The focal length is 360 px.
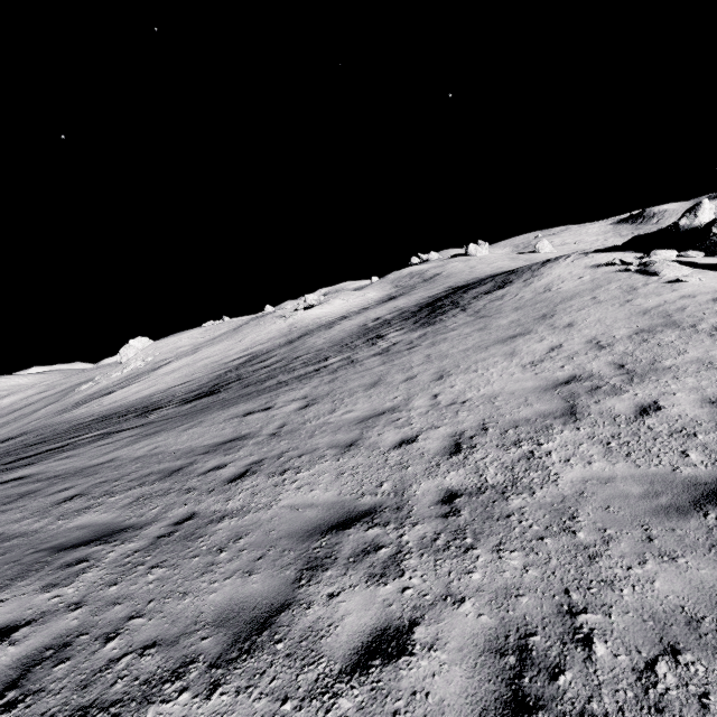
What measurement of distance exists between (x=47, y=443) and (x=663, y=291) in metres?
26.8

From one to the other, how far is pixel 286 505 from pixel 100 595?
238cm

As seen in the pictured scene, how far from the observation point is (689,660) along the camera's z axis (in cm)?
236

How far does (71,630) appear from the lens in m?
3.63

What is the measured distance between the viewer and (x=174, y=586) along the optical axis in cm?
404

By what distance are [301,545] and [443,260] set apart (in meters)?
77.0

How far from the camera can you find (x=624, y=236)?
2667 inches

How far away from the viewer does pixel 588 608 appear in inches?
113

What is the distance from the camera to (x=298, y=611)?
3344mm

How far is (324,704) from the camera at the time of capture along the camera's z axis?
250 centimetres

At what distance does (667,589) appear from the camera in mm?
2898

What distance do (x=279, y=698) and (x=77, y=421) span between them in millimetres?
28900

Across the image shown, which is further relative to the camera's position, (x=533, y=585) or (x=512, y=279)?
(x=512, y=279)

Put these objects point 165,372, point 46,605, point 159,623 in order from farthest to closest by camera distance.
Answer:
point 165,372
point 46,605
point 159,623

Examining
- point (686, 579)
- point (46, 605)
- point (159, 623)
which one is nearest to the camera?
point (686, 579)

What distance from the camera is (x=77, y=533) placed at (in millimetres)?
5957

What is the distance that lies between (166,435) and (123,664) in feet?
31.4

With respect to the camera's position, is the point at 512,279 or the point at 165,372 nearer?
the point at 512,279

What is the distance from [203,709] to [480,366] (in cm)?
897

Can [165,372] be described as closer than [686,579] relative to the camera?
No

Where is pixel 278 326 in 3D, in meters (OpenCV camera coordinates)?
(-9.57, -3.81, 42.81)

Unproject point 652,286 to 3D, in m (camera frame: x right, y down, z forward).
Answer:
(10.81, -2.65, 13.17)

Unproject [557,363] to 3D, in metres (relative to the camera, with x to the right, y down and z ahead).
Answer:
(4.97, 0.13, 8.95)
